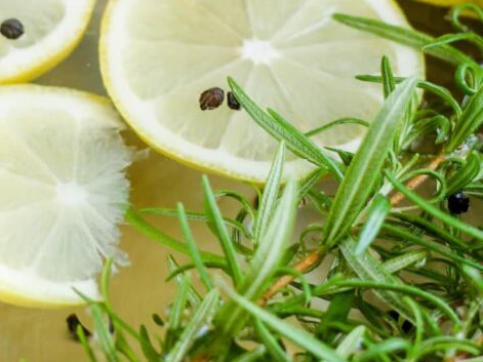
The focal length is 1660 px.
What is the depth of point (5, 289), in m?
0.279
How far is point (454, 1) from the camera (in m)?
0.329
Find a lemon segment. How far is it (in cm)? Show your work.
Pixel: (245, 44)
Endpoints: (101, 56), (417, 53)
Span in pixels = sqrt((417 - 101)**2 + (56 - 53)**2) = 316 px
True span ~ 6.0 cm
Depth = focal length * true span / span in pixels = 1660 * 6.0 / 316 = 31.5 cm
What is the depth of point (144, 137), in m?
0.301
